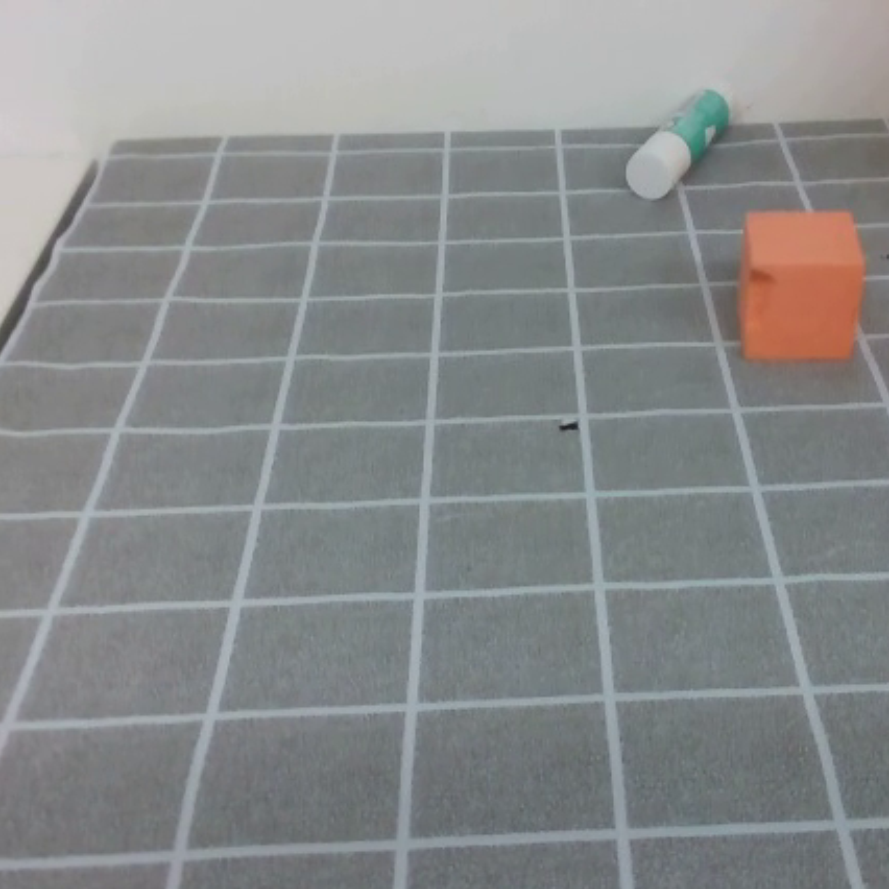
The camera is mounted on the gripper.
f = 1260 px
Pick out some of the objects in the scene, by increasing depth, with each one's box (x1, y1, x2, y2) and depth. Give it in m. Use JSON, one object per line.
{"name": "orange block", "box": [739, 213, 864, 361], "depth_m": 0.414}
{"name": "white and green tube", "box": [626, 88, 732, 200], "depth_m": 0.529}

